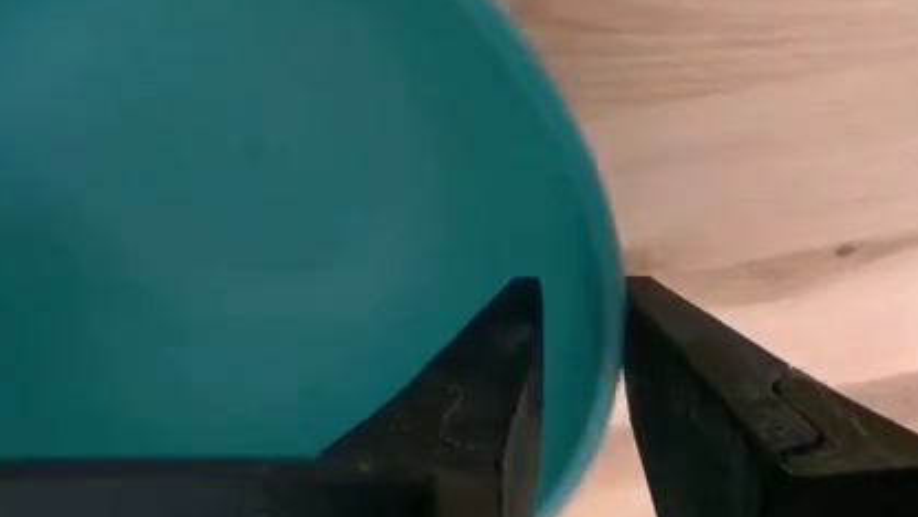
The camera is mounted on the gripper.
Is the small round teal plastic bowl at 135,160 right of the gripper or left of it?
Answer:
left
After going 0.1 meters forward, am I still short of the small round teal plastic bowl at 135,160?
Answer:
no
